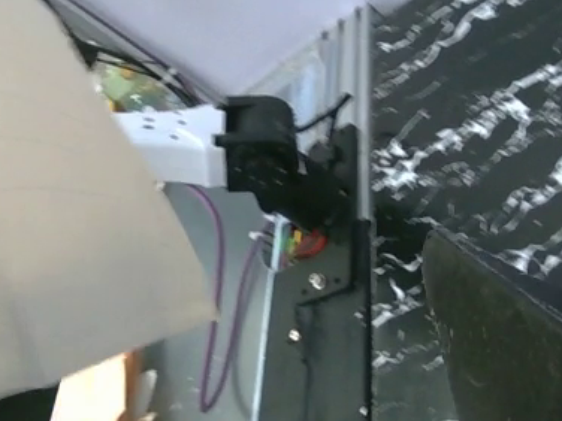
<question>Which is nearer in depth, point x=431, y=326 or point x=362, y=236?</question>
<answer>Point x=431, y=326</answer>
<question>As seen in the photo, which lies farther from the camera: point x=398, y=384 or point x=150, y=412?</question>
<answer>Point x=150, y=412</answer>
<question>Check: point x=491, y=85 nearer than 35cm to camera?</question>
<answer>No</answer>
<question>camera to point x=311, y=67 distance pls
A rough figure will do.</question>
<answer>Approximately 78cm</answer>
